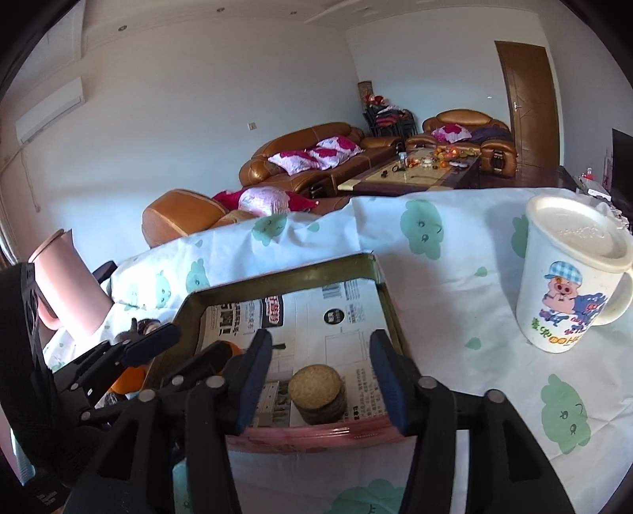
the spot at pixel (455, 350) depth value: 16 centimeters
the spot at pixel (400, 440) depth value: 12 centimeters
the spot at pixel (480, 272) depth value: 20 centimeters
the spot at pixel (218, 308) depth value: 26 centimeters
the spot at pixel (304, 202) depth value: 151 centimeters
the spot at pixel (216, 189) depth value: 237 centimeters
